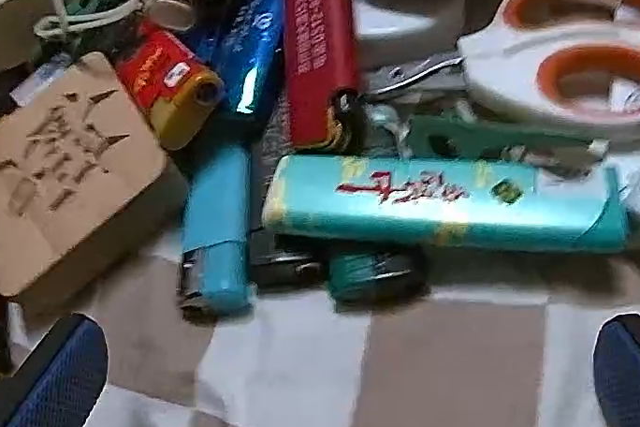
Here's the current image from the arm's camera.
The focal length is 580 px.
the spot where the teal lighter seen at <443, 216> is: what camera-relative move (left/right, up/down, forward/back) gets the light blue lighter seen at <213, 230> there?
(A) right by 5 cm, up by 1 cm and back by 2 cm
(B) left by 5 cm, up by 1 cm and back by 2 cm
(A)
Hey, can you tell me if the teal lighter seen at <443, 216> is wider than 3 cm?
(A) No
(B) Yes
(A)
